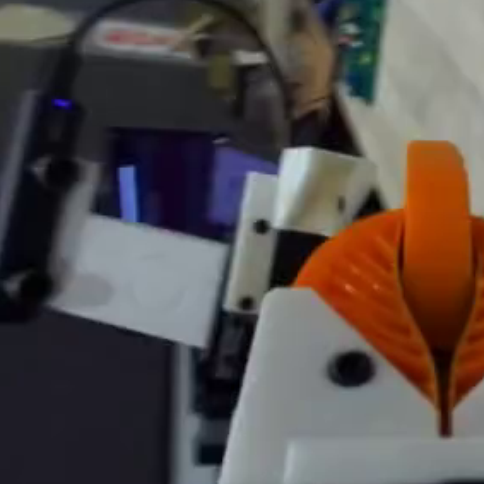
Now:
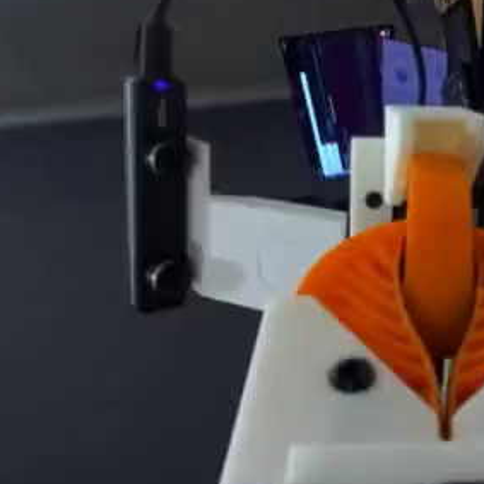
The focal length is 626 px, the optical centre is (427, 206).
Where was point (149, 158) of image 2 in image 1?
[35, 168]
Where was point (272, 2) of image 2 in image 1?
[101, 95]
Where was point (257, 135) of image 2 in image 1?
hidden
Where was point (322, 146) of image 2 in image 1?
hidden
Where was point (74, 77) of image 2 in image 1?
out of view
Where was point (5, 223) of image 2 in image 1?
out of view
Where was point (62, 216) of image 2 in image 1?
out of view
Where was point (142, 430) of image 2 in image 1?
out of view
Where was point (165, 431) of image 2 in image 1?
out of view
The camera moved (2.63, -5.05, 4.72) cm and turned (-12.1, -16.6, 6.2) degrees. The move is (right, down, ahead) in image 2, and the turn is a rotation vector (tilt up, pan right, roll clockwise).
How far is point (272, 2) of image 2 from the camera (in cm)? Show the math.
Match in image 1: (101, 95)
Lens distortion: small
With the camera's turn undone = (101, 95) rotated by (12.1, 16.6, -6.2) degrees = (280, -4)
Disparity in x = 280 − 272 = 8 px, too small to triangulate
Estimated depth ≈ 326.2 cm
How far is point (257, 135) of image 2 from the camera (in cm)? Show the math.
Match in image 1: hidden, so can't triangulate
Estimated depth ≈ 315.3 cm
